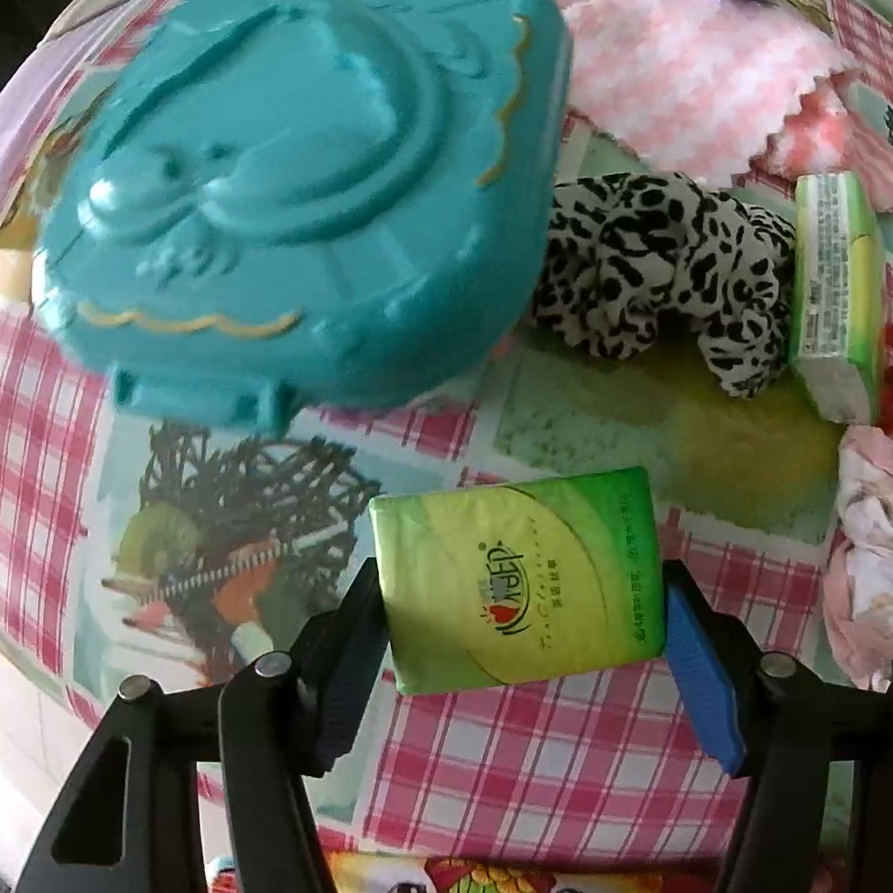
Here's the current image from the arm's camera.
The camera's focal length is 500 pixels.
Input: I'm curious how wide the green tissue pack is.
Output: roughly 0.061 metres
Input: Which sits closer to the camera, the leopard-print scrunchie or the teal plastic case, in this frame?
Output: the teal plastic case
